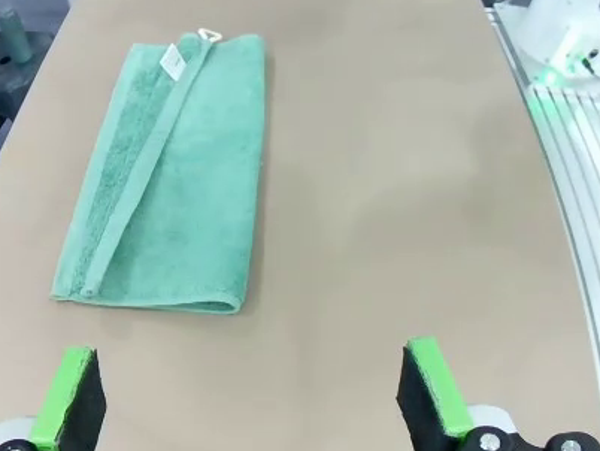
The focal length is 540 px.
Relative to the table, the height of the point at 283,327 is 0.000 m.
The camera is 0.411 m above the table.
